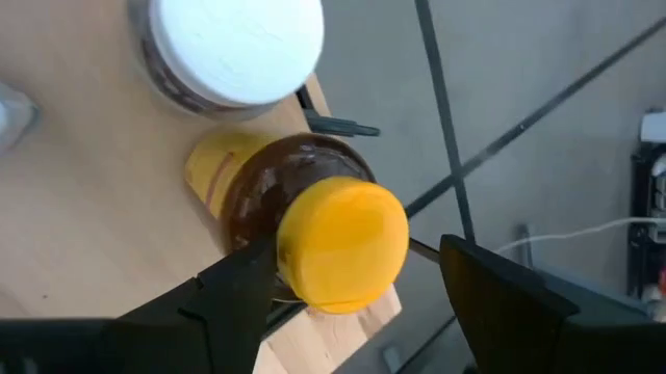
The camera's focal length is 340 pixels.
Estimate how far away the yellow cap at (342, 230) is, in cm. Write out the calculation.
Physical span ≈ 4.9 cm
Edge pixels: (342, 177), (342, 314)
Apparent span = 314 − 177 = 137 px
Distance = focal length × physical span / apparent span = 340 × 4.9 / 137 = 12.2 cm
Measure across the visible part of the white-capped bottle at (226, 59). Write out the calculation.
Physical span ≈ 5.8 cm
Edge pixels: (143, 59), (318, 59)
Apparent span = 318 − 143 = 175 px
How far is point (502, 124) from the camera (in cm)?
186.5
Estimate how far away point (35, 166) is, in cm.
17.2
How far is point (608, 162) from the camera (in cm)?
266.7
